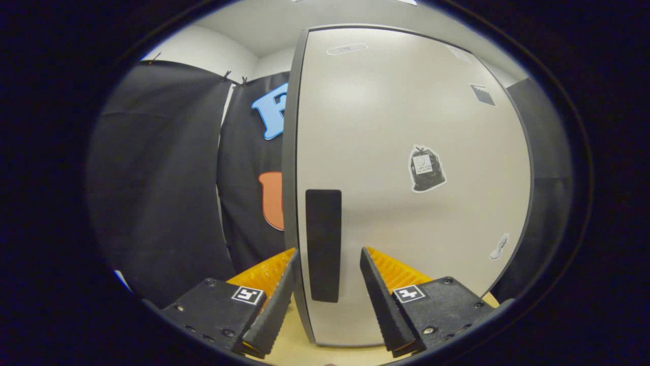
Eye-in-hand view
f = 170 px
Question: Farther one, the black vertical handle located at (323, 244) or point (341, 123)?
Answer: Point (341, 123) is deeper.

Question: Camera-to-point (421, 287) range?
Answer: Close to 6.2 centimetres.

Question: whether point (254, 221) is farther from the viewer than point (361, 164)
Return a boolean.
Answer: True

